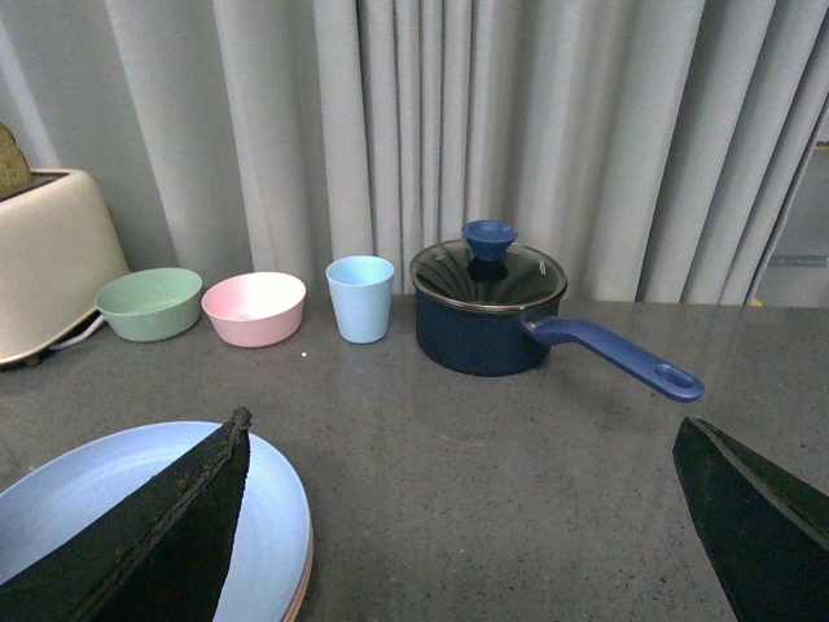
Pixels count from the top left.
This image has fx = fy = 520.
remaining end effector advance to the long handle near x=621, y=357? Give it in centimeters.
26 centimeters
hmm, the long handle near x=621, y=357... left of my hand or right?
right
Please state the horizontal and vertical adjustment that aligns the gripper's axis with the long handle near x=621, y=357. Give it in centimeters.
right: 15 centimeters / down: 16 centimeters
